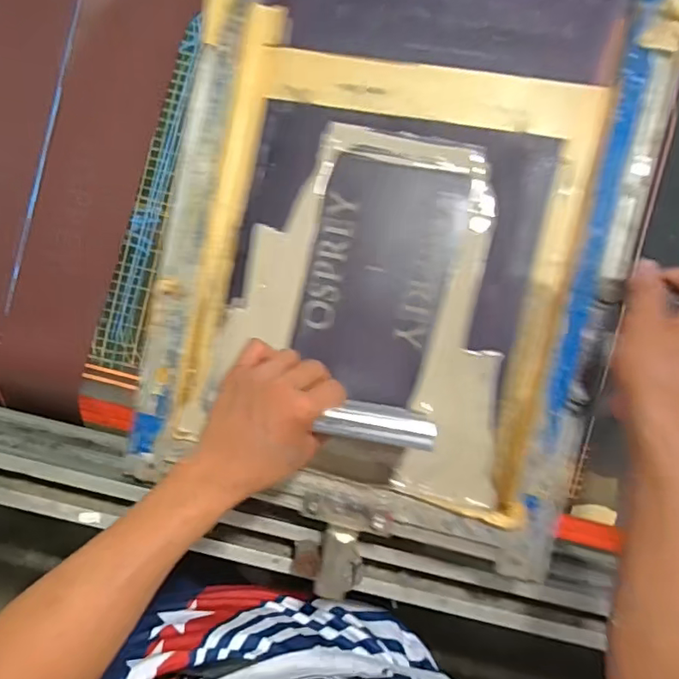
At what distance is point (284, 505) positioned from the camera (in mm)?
478

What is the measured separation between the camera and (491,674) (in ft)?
3.697

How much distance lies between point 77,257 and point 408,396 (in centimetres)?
34.7

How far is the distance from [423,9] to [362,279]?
0.241 meters

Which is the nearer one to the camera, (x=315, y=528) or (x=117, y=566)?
(x=117, y=566)

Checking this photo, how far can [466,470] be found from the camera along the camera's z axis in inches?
19.54

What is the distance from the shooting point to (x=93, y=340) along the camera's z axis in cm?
51.1

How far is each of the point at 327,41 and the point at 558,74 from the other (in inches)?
7.94

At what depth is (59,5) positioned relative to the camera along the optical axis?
510 millimetres

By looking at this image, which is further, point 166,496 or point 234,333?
point 234,333

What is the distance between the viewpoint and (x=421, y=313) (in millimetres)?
497

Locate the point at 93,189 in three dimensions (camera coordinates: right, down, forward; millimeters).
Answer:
(-242, -144, 518)

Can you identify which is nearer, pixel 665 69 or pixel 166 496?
pixel 166 496

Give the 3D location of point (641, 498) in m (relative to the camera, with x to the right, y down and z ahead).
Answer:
(0.204, 0.111, 0.380)

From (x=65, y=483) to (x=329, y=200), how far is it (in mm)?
370

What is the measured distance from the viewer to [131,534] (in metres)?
0.322

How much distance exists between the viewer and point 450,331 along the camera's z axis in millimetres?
493

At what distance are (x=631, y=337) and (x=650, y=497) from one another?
0.113 meters

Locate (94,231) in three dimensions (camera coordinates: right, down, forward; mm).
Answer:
(-242, -103, 517)

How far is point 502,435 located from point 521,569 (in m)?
0.115

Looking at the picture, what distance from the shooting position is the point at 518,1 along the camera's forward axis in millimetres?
503
